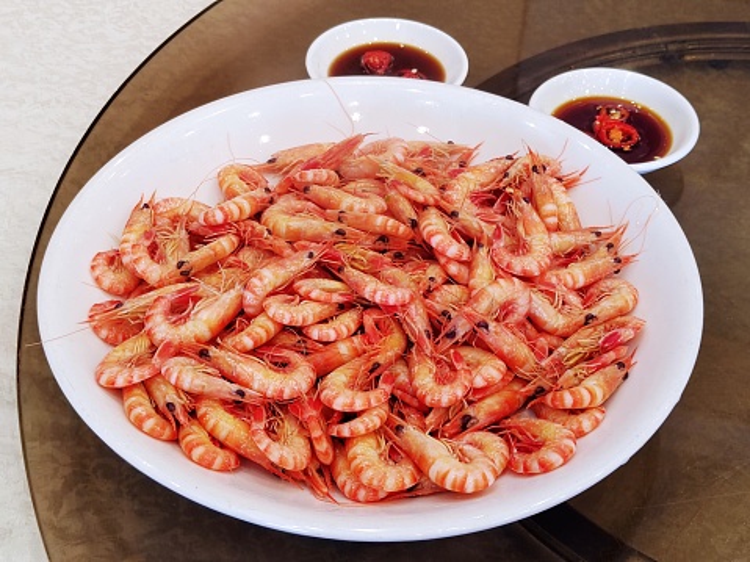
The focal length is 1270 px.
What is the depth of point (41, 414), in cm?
66.6
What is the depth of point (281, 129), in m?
0.760
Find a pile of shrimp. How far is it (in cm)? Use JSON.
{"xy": [370, 318], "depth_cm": 64.6}
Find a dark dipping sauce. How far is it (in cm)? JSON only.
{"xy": [636, 118], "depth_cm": 80.7}
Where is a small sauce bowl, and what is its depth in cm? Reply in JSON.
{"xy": [628, 94], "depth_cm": 81.5}
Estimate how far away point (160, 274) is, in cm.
66.1
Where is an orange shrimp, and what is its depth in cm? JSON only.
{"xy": [453, 459], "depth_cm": 58.5}
